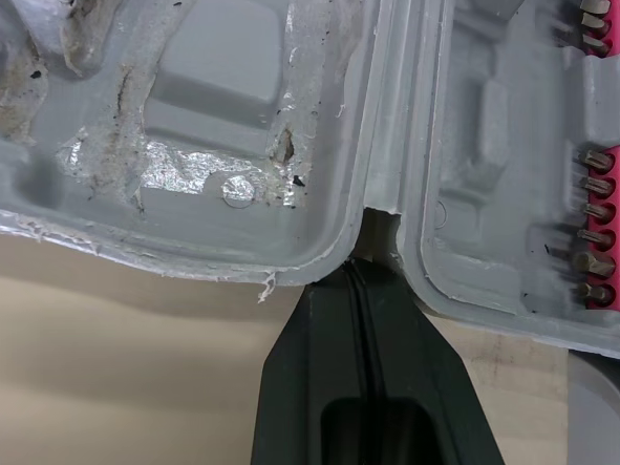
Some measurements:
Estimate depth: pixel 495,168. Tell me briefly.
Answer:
About 4.5 in.
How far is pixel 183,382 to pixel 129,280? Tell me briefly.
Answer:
Estimated: 1.0 in.
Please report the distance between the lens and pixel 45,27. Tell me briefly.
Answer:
About 3.5 in from the camera.
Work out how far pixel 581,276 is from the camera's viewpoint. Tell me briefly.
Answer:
Maybe 4.5 in.
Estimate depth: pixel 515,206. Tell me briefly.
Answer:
Roughly 4.7 in.
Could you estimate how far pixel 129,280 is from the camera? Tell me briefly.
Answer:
About 3.7 in.
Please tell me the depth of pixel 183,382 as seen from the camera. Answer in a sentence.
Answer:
That's 3.6 in.
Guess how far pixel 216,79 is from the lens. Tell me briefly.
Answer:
About 3.9 in from the camera.
